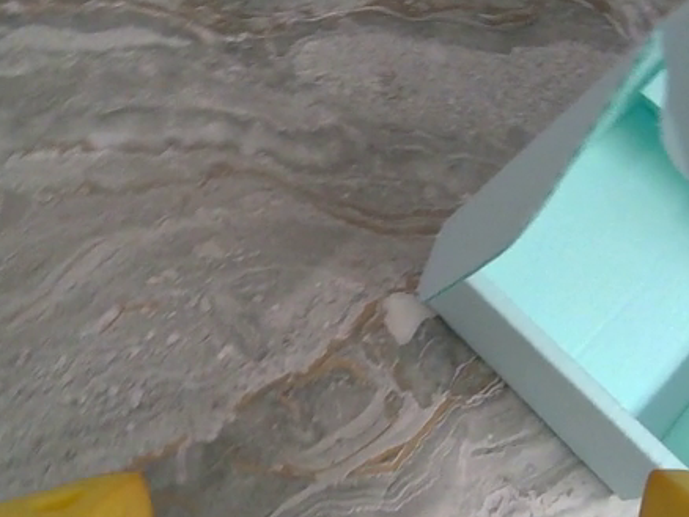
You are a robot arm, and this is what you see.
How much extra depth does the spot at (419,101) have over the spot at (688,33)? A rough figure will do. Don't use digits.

seven inches

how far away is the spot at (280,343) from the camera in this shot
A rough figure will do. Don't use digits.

nine inches

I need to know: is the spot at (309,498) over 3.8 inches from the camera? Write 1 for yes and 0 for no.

1

